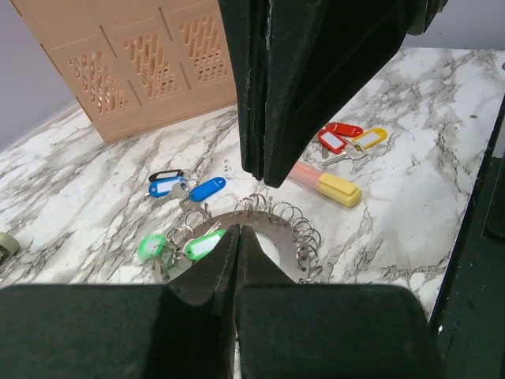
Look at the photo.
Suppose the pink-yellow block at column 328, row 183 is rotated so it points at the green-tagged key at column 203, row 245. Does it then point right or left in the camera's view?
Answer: left
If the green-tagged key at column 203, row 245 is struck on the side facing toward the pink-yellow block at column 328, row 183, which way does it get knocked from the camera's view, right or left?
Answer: left
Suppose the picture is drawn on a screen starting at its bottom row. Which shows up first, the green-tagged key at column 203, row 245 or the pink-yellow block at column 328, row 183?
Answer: the green-tagged key
